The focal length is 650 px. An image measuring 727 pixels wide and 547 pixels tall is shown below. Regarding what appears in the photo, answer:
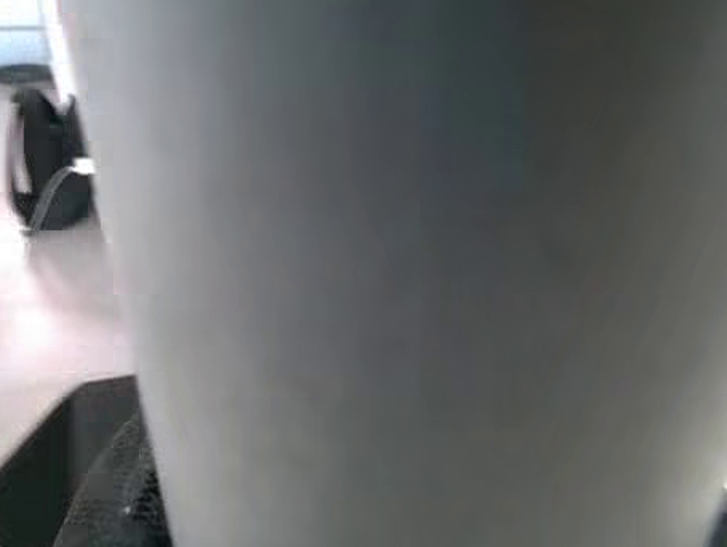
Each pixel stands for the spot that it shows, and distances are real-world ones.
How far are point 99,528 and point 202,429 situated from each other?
16 mm

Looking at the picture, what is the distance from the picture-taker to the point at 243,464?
2.38 inches

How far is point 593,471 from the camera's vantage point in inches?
2.29

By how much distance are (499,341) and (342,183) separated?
1.8 cm

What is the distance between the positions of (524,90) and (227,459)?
42 mm

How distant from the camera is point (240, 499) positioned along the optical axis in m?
0.062

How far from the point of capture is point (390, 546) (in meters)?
0.061

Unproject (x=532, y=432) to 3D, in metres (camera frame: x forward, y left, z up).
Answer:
(0.057, -0.014, -0.014)

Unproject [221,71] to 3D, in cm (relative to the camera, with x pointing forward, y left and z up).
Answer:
(4.9, 1.1, 1.6)

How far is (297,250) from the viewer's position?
0.052m

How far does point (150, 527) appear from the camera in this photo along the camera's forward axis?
6.5 cm

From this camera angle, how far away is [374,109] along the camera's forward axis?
1.91 inches

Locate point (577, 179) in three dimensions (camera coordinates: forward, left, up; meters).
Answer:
(0.050, -0.016, 0.007)

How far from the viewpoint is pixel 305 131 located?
0.162ft

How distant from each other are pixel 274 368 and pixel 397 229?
1.7 cm

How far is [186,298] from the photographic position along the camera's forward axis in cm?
5.7

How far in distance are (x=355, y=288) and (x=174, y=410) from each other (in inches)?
0.94

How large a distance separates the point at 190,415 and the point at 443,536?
2.6 cm
